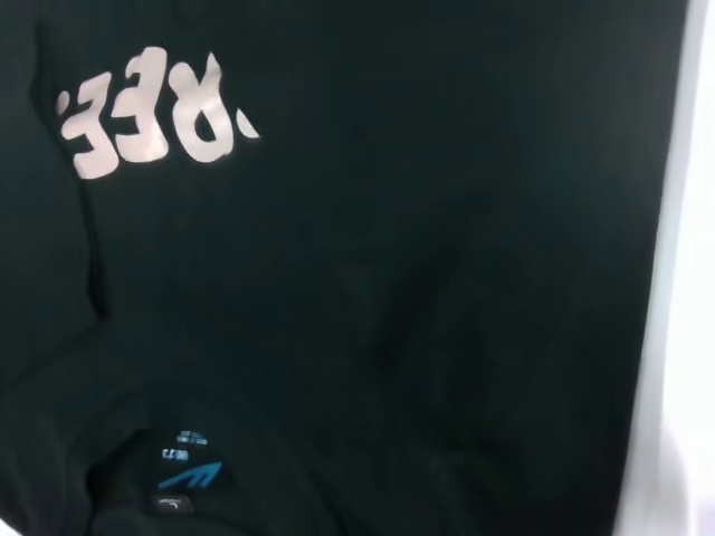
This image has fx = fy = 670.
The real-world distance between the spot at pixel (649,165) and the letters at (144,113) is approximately 22.8 cm.
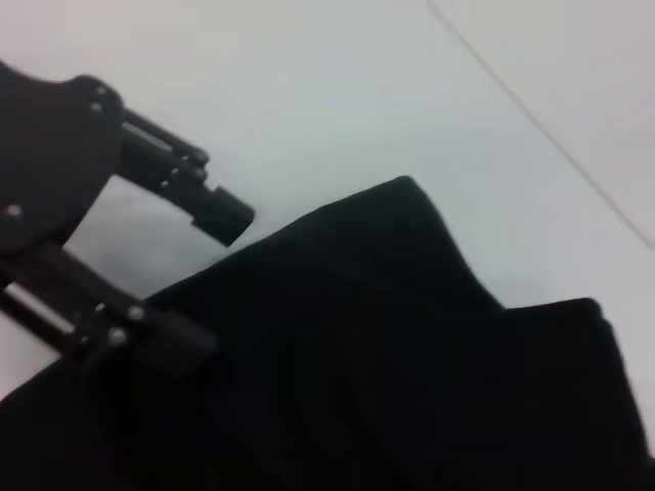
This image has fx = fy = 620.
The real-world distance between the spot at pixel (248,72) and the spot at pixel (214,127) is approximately 5.1 cm.
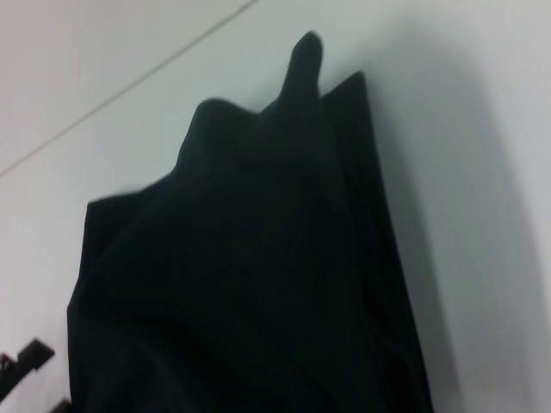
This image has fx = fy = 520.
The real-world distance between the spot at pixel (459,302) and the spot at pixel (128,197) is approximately 26.1 cm.
